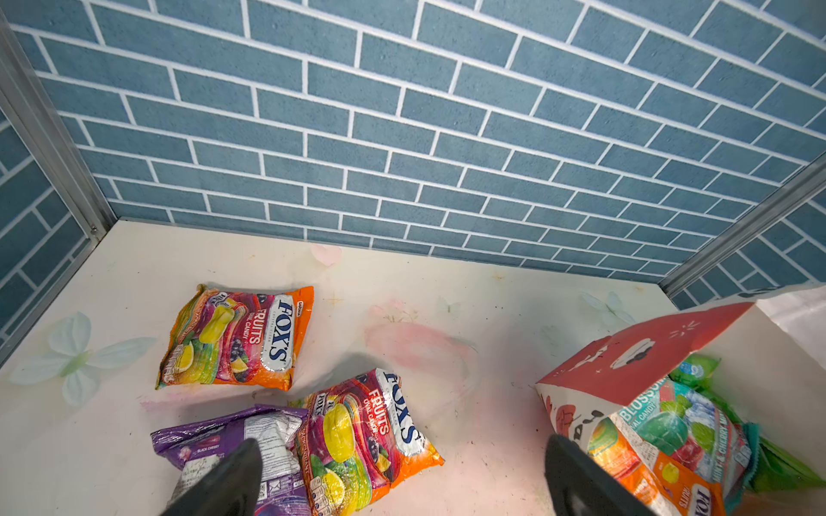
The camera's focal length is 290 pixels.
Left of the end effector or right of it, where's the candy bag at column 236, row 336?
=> left
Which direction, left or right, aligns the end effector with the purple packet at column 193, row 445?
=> left
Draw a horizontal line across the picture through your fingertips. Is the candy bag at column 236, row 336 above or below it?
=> above
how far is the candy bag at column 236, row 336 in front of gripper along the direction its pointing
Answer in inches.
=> 8.5 in
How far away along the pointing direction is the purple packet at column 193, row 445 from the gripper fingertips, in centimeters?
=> 10.7 cm
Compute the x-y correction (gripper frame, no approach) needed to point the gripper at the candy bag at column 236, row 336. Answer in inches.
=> left 7.4 in, down 4.6 in
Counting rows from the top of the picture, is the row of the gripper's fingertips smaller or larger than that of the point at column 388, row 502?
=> smaller
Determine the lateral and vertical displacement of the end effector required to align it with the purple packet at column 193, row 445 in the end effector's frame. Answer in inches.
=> left 7.1 in, down 5.6 in
